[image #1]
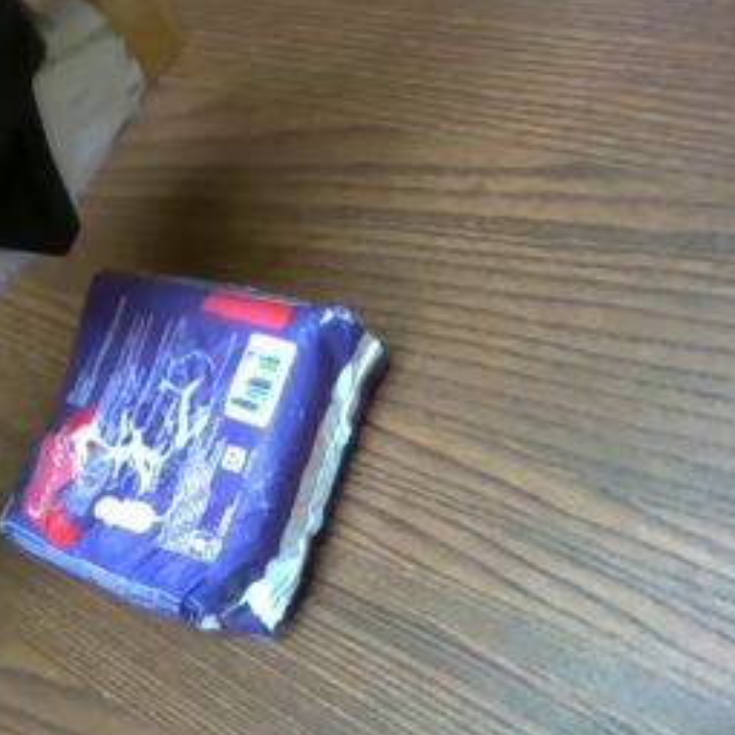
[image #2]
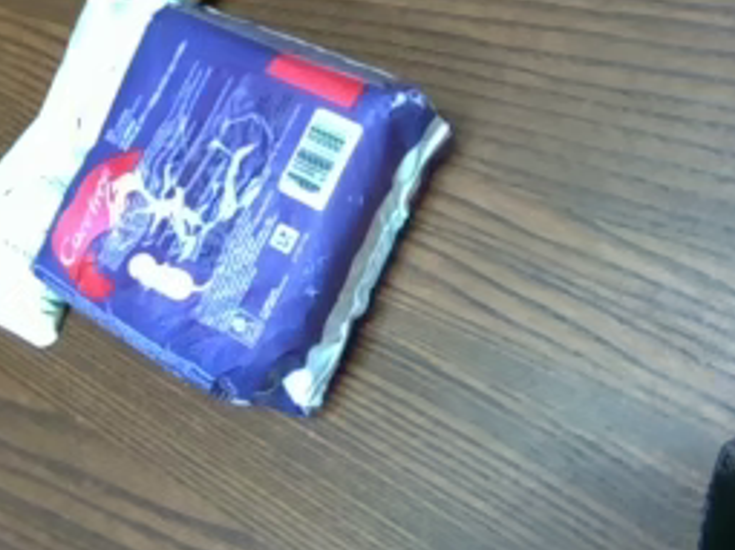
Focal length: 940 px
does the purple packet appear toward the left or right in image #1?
Left
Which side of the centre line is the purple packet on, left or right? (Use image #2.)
Left
